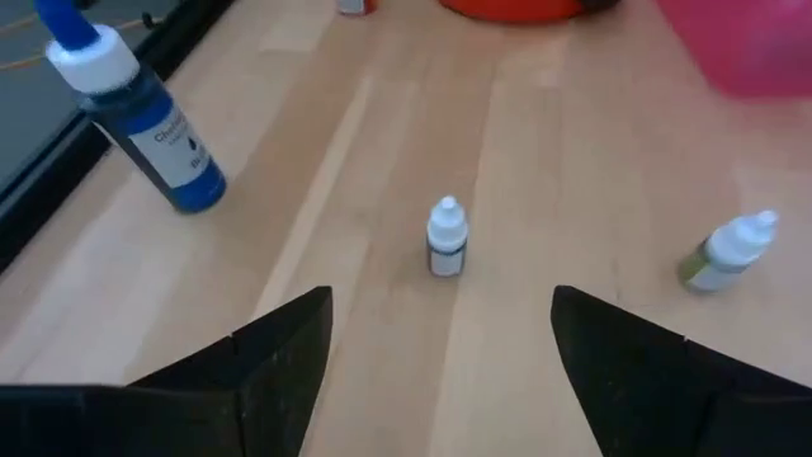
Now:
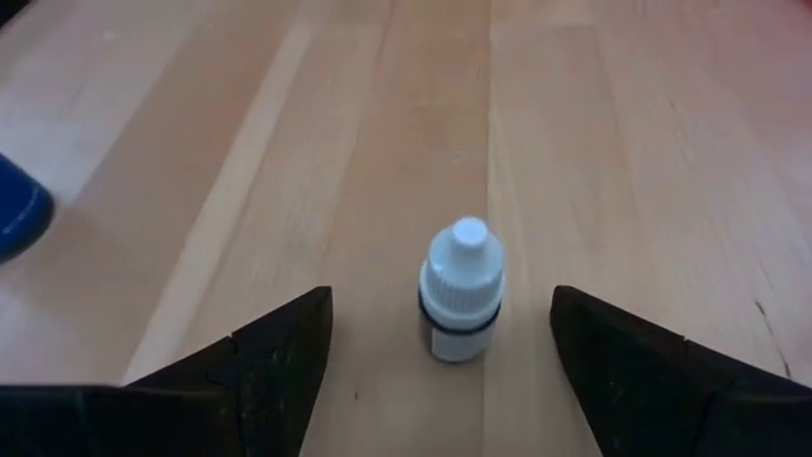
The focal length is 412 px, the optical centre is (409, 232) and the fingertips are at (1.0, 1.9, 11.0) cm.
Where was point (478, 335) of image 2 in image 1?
[455, 257]
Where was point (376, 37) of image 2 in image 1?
[415, 89]
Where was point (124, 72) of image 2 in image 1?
[259, 99]
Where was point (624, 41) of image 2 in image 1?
[578, 100]
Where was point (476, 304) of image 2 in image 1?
[454, 236]
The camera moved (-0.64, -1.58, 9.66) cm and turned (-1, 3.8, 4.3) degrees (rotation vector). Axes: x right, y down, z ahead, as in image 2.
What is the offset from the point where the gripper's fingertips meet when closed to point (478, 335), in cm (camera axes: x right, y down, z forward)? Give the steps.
In image 1: (455, 257)
Lens distortion: small
Corrected for the turn = (455, 257) rotated by (1, -3.8, -4.3) degrees = (429, 247)
Disparity in y = 247 − 335 = -88 px
Pixels from centre = 247 − 232 = 15 px
Depth = (focal length × move down − pixels from centre × move ahead) / disparity = (412 × (-1.58) − 15 × 9.66) / (-88) = (-650.96 − 144.9) / (-88) = -795.86 / (-88) = 9.0 cm
Right of the camera = (x − centre x) × depth / focal length = (478 − 409) × 9.0 / 412 = 1.5 cm
Down from the camera = (y − centre y) × depth / focal length = (335 − 232) × 9.0 / 412 = 2.2 cm
Offset = (right, down, depth) − fingertips = (1.5, 2.2, 9.0) − (1.0, 1.9, 11.0) = (0.5, 0.3, -2.0) cm
Between the fingers? yes
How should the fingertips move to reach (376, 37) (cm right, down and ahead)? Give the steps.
In image 1: (415, 89)
Lens distortion: small
Corrected for the turn = (415, 89) rotated by (1, -3.8, -4.3) degrees = (377, 82)
Disparity in y = 82 − 37 = 45 px
Pixels from centre = 82 − 232 = -150 px
Depth = (focal length × move down − pixels from centre × move ahead) / disparity = (412 × (-1.58) − (-150) × 9.66) / 45 = (-650.96 − (-1449)) / 45 = 798.04 / 45 = 17.7 cm
Right of the camera = (x − centre x) × depth / focal length = (376 − 409) × 17.7 / 412 = -1.4 cm
Down from the camera = (y − centre y) × depth / focal length = (37 − 232) × 17.7 / 412 = -8.4 cm
Offset = (right, down, depth) − fingertips = (-1.4, -8.4, 17.7) − (1.0, 1.9, 11.0) = (-2.4, -10.3, 6.7) cm
Between the fingers? no
